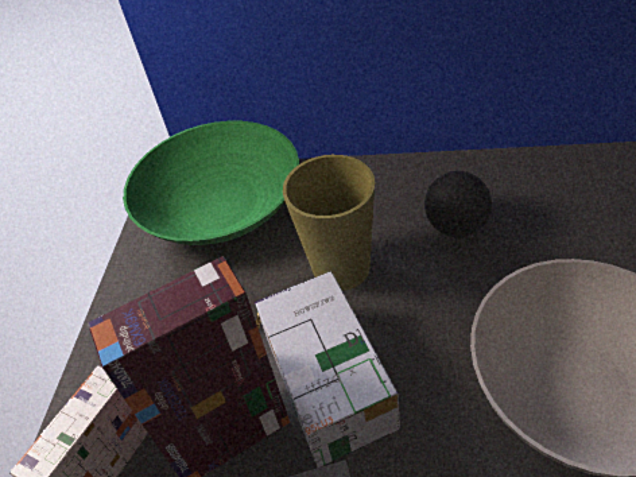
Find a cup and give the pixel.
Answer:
(336, 233)

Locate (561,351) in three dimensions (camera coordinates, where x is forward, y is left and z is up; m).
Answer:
(0.509, -0.205, -0.094)

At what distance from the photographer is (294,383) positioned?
1.519 ft

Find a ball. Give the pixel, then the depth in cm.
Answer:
[458,204], 56.3 cm

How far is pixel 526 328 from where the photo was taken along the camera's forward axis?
0.517 m

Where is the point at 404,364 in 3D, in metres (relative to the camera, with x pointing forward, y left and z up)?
(0.525, -0.075, -0.107)

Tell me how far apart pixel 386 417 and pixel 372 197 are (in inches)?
6.89

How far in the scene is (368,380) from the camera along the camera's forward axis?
1.496 ft

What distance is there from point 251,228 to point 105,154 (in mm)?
1597

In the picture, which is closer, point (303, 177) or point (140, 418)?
point (140, 418)

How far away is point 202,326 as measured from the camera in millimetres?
377

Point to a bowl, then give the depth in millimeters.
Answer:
(598, 368), 494 millimeters

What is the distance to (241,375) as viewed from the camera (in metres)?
0.429

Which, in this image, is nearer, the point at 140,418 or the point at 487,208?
the point at 140,418

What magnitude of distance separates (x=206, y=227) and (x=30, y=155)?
5.532ft

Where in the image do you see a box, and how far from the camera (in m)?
(81,450), 0.448 m

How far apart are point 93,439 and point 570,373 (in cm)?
37.0

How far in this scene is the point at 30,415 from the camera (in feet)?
4.651

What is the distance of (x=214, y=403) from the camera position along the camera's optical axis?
0.434 meters

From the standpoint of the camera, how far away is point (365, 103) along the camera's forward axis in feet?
2.573
